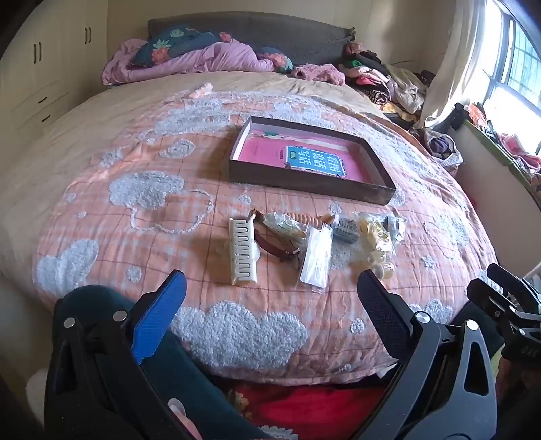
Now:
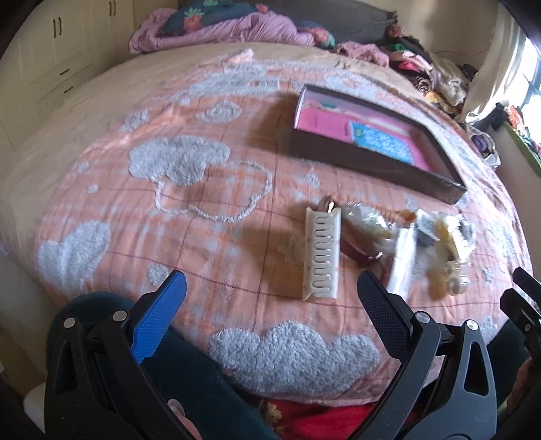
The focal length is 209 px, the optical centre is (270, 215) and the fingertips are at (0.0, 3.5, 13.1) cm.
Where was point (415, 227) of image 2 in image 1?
[332, 226]
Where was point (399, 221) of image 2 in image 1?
[317, 223]
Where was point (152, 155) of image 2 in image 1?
[126, 187]
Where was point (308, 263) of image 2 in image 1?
[232, 256]
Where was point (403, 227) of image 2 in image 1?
[318, 227]
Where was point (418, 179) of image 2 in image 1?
[344, 187]
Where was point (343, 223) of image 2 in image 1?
[265, 229]
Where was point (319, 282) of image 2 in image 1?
[241, 269]
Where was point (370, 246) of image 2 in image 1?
[290, 244]
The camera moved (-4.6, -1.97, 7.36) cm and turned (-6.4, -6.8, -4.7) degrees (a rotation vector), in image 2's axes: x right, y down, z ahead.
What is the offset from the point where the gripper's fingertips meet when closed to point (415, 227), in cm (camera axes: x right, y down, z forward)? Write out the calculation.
In image 1: (332, 226)
Lens distortion: too large to triangulate
Depth by eye: about 19.9 cm
Right of the camera: about 16.8 cm
Down from the camera: about 1.4 cm
Offset = (right, down, depth) - fingertips = (16.8, 1.4, 19.9) - (0.0, 3.5, 13.1) = (16.8, -2.1, 6.8) cm
Is that point where the fingertips would close? no
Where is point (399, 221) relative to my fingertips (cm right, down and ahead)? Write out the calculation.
In image 1: (317, 223)
Lens distortion: too large to triangulate
Depth by eye: about 20.4 cm
Right of the camera: about 14.6 cm
Down from the camera: about 0.6 cm
Offset = (right, down, depth) - fingertips = (14.6, 0.6, 20.4) - (0.0, 3.5, 13.1) = (14.6, -2.9, 7.3) cm
Is that point where the fingertips would close? no
